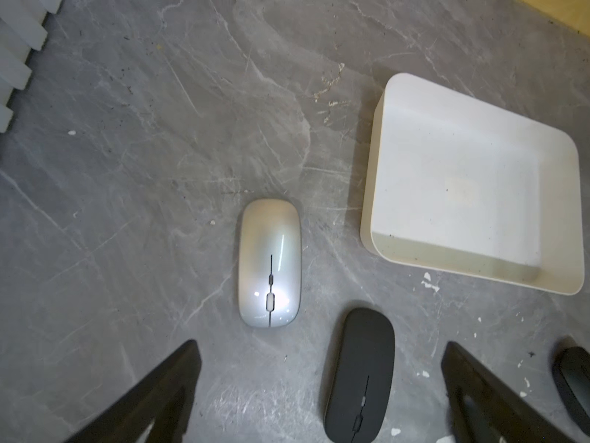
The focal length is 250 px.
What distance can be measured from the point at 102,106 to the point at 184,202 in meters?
0.11

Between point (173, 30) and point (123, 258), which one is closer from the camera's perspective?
point (123, 258)

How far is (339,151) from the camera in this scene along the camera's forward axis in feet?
0.89

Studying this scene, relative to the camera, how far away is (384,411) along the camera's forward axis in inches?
9.34

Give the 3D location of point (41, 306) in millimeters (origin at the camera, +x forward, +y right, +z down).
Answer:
(215, -198, 63)

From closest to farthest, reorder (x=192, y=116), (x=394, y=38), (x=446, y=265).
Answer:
(x=192, y=116) → (x=446, y=265) → (x=394, y=38)

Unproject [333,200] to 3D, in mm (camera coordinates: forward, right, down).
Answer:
(263, 43, -21)

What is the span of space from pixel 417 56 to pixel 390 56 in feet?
0.14

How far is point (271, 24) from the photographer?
277 millimetres

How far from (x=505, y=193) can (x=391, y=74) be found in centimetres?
20.8

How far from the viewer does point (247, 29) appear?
27.2 centimetres

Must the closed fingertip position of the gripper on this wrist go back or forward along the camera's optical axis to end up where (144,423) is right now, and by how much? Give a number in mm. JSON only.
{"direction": "back", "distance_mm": 23}

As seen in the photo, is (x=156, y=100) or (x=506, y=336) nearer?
(x=156, y=100)

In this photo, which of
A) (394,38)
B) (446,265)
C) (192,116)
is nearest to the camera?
(192,116)

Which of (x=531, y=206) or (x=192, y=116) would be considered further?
(x=531, y=206)

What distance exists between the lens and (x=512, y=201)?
0.30m

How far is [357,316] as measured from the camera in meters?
0.24

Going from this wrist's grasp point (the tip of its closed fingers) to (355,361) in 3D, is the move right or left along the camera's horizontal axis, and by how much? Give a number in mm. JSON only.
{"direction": "right", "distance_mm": 51}

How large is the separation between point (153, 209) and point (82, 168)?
0.213 feet

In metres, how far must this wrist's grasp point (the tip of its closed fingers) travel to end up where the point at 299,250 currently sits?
0.14

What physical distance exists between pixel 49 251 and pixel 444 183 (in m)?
0.39

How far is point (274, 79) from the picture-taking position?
270 millimetres

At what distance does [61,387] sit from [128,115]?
0.708ft

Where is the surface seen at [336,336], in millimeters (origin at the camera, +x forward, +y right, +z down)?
(249, 43, 108)

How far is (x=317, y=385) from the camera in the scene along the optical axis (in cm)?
24.0

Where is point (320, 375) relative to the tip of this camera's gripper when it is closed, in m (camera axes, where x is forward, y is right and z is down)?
(0.146, 0.017, 0.092)

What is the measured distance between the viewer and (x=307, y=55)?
0.919 ft
